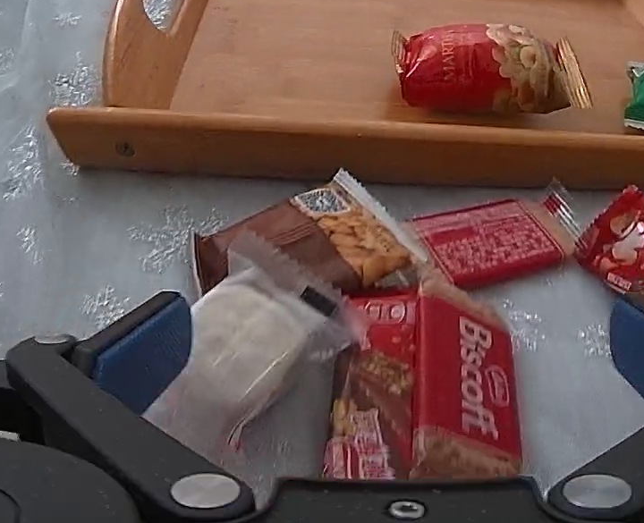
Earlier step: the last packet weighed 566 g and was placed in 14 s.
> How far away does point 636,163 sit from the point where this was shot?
Its depth is about 0.255 m.
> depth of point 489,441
0.161 m or so.
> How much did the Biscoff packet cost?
The photo doesn't show what it cost.
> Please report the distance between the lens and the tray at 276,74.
The camera is 0.308 m from the tray at 276,74.
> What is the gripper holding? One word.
Nothing
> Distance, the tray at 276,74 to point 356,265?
Estimated: 0.142 m.
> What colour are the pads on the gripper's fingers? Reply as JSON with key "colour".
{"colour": "blue"}
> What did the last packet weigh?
566 g
